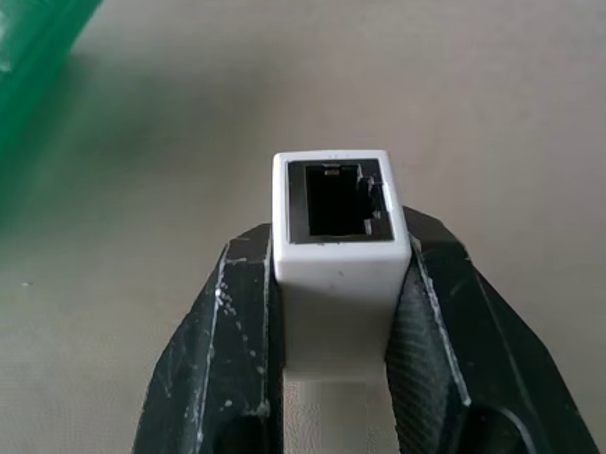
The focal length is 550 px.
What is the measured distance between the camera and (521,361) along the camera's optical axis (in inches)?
2.46

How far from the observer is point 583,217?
0.126m

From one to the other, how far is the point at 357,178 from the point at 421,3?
5.17 inches

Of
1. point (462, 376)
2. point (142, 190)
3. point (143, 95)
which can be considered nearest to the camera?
point (462, 376)

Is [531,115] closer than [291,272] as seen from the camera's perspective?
No

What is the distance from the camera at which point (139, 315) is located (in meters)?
0.108

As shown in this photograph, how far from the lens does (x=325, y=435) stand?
8.7 centimetres

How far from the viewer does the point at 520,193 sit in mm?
131

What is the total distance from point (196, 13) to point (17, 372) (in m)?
0.133

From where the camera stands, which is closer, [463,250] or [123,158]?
[463,250]

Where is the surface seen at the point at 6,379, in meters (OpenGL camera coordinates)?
(-0.054, -0.028, -0.099)

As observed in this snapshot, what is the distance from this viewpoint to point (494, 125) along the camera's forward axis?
14.7 centimetres

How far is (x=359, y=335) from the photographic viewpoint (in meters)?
0.084

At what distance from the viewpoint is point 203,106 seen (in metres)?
0.152

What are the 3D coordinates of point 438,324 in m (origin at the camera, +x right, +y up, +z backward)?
(0.016, -0.011, -0.066)

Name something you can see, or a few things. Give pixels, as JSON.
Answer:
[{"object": "white coupler", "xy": [337, 233]}]

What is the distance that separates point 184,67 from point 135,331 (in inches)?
3.55

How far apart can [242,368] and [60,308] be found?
64 millimetres
